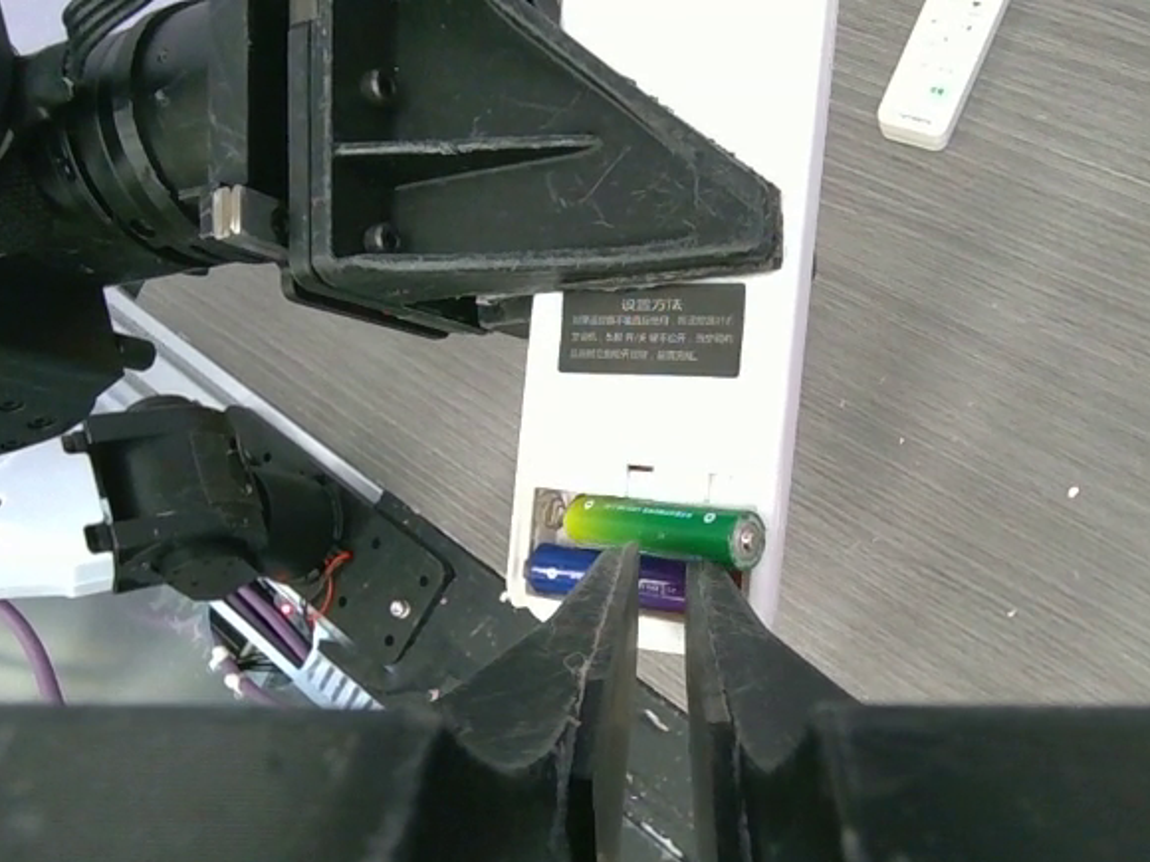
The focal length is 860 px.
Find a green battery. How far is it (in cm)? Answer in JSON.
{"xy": [673, 530], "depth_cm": 15.5}
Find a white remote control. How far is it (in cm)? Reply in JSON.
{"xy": [907, 117], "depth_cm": 41.7}
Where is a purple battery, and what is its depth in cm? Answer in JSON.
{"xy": [556, 565], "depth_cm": 16.5}
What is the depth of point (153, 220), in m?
0.20
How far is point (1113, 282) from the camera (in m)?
0.40
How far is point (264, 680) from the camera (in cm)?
51.6
